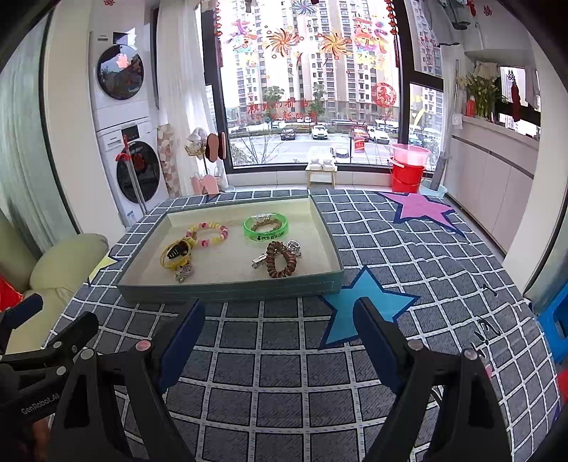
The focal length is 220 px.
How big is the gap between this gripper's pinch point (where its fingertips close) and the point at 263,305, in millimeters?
118

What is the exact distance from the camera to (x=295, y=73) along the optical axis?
1519 mm

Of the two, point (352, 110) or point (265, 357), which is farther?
point (352, 110)

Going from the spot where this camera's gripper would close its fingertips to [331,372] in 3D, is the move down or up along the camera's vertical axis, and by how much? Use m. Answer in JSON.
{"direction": "down", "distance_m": 0.080}

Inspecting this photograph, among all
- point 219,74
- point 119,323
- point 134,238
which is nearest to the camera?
point 119,323

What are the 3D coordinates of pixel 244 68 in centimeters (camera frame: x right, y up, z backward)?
(-30.5, 158.9, -151.2)

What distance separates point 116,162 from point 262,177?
1.355 metres

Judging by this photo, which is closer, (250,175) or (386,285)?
(386,285)

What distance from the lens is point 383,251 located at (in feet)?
0.990

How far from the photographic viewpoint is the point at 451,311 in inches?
7.59

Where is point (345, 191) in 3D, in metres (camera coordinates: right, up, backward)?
(0.159, 0.120, -0.484)

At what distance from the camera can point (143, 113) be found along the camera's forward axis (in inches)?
50.36

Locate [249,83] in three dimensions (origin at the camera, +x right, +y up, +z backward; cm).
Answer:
(-26.4, 146.1, -160.8)

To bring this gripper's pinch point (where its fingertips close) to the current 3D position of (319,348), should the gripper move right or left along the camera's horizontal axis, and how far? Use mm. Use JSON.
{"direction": "right", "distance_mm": 39}

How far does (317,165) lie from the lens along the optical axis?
1.799m

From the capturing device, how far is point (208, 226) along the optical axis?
1.234 feet

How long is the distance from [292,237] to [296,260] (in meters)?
0.077

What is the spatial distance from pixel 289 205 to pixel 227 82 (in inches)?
75.89

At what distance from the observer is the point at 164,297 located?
23.6cm

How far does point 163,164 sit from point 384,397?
2054 mm

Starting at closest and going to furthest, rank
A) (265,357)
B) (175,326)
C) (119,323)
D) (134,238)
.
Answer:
(175,326)
(265,357)
(119,323)
(134,238)

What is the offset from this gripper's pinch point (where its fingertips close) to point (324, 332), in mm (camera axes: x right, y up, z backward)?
(46, -54, -75)

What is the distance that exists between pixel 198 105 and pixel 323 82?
1151 millimetres

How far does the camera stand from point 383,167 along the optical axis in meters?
1.831

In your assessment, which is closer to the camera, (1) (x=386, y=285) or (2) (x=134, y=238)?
(1) (x=386, y=285)

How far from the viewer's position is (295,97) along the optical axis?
1.670 meters

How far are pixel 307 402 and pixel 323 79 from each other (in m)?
2.143
